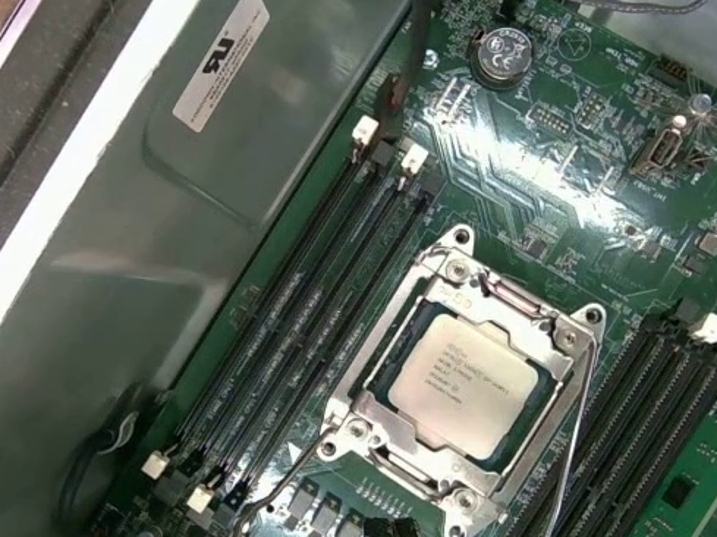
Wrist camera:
Q1. Work out how far the thin metal lever rod at [566, 465] is from the camera's viewpoint.
A1. 20.8 centimeters

Q2. how far between the thin metal lever rod at [566, 465] and the cpu cover at [398, 324]
A2. 7.7 centimeters

Q3. Range to the cpu cover at [398, 324]?
A3. 21.9 centimeters

Q4. How far from the camera would you say pixel [346, 455] is?
A4. 21.7 centimeters

Q5. How far apart, point to point, are pixel [494, 468] and pixel [229, 467]?
A5. 9.8 centimeters

Q6. Tell me the distance between the camera and pixel [494, 468].
A6. 21.3 centimeters

